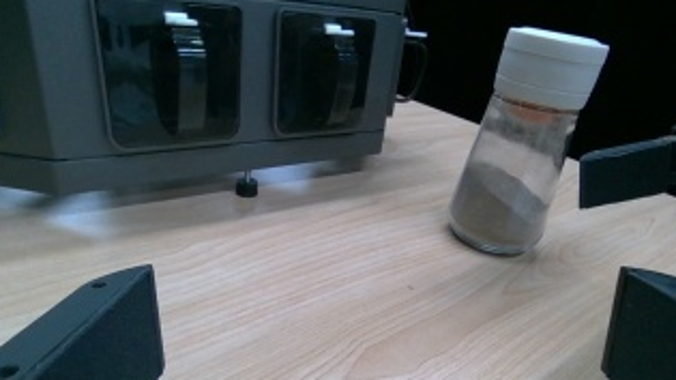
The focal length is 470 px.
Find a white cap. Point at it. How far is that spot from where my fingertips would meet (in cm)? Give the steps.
Where the fingertips would meet: pixel (381, 280), depth: about 11.2 cm
White cap: pixel (548, 67), depth: about 26.8 cm
Ahead = object depth - fingertip depth = 26.8 - 11.2 = 15.6 cm
Right of the fingertips: about 11.2 cm
Down from the fingertips: about -11.4 cm
Straight-line distance = sqrt(ahead^2 + right^2 + down^2) = sqrt(15.6^2 + 11.2^2 + (-11.4)^2) = 22.3 cm
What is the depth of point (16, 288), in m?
0.22
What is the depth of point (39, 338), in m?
0.07
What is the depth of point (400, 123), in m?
0.62
